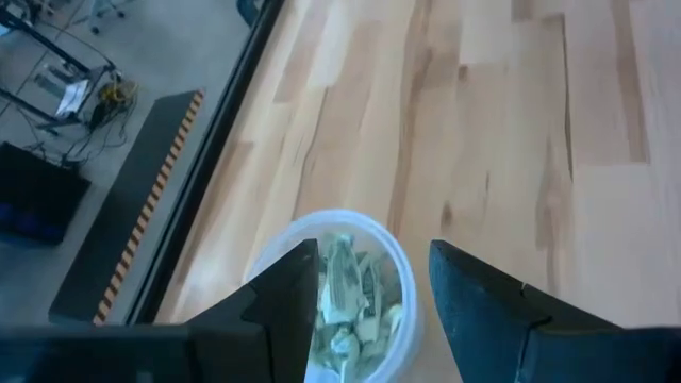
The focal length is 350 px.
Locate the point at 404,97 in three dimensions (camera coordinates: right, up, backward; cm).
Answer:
(6.0, 9.5, -33.6)

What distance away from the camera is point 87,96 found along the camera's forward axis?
269.9 cm

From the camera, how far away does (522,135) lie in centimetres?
26.8

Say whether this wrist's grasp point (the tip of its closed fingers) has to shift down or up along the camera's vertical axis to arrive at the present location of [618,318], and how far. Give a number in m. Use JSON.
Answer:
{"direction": "down", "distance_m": 0.052}

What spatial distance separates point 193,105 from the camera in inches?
84.00

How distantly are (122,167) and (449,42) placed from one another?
2376mm

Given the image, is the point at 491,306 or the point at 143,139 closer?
the point at 491,306

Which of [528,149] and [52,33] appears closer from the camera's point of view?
[528,149]

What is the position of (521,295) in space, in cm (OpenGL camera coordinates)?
(3.6, -2.0, -6.9)

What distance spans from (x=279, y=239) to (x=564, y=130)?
0.731ft

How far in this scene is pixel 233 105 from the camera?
440 mm

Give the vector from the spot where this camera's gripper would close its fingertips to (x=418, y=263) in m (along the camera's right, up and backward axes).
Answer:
(0.046, -0.033, -0.149)

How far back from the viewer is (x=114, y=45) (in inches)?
125.97

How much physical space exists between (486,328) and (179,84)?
8.866 ft

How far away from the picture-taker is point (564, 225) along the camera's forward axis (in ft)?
0.748

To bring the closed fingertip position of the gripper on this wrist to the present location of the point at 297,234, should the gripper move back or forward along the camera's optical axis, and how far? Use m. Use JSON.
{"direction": "forward", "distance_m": 0.104}

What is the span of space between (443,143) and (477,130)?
2.9cm

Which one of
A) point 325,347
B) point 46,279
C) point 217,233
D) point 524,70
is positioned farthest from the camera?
point 46,279

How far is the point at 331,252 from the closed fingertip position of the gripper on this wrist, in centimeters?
10.6

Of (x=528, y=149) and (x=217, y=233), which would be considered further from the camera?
(x=217, y=233)

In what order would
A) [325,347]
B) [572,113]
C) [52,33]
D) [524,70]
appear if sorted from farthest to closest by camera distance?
[52,33] → [524,70] → [572,113] → [325,347]

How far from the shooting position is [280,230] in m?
0.329

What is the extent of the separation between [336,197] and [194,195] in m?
0.179

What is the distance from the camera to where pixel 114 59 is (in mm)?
3053

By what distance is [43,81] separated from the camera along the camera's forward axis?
2846mm

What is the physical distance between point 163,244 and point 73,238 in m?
2.257

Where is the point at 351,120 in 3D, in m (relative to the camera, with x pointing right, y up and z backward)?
(0.008, 0.075, -0.352)
